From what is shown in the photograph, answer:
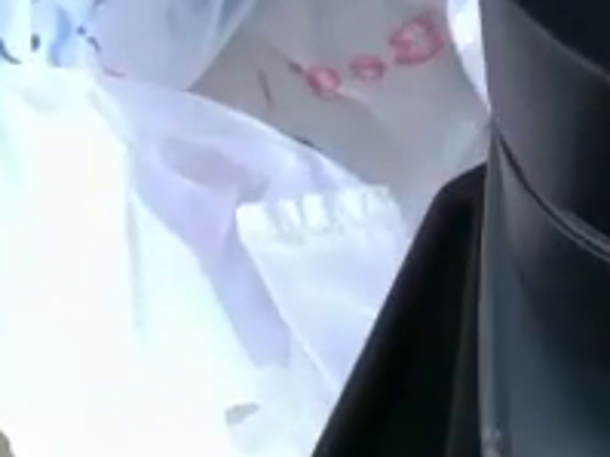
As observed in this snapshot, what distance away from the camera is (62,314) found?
8.72 inches

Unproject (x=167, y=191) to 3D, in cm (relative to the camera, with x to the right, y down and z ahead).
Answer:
(-2.6, -0.7, 21.9)

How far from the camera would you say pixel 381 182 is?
0.295m

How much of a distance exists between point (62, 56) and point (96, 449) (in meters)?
0.099

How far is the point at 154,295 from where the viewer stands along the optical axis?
8.39 inches

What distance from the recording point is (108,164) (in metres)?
0.220

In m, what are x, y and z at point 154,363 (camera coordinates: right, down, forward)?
(-0.028, 0.027, 0.213)

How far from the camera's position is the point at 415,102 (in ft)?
0.988

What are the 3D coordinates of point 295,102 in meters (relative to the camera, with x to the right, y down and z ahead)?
(-0.001, -0.037, 0.304)

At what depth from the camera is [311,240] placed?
220 mm

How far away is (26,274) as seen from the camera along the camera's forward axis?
225 millimetres

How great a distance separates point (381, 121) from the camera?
0.302 meters

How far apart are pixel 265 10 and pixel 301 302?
12.1cm

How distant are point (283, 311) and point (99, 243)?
0.038 m

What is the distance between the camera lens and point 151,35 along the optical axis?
0.287 metres

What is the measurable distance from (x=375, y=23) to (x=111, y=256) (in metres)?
0.126
